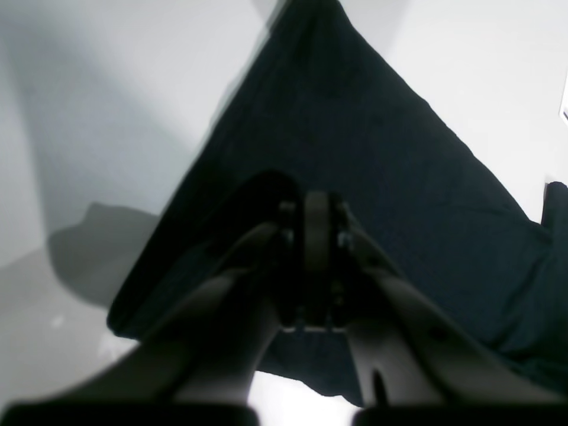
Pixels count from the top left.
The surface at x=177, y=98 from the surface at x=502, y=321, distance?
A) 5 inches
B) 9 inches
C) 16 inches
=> C
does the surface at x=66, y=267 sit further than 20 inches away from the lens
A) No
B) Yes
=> A
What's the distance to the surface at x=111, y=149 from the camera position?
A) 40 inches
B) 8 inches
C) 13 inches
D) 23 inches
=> B
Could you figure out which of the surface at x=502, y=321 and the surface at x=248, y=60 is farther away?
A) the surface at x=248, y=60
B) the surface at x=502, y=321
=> B
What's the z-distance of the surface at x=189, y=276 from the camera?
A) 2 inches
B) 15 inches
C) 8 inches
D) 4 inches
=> C
